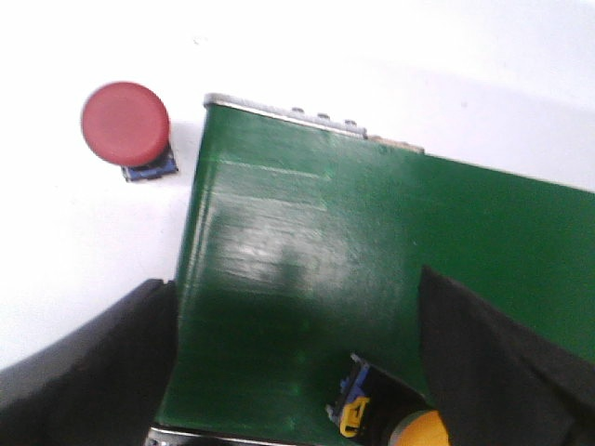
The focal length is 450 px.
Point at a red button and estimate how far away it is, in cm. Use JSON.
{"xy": [125, 123], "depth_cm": 21.1}
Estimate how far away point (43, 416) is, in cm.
6.3
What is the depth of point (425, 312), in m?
0.120
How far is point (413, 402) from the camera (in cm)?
21.5
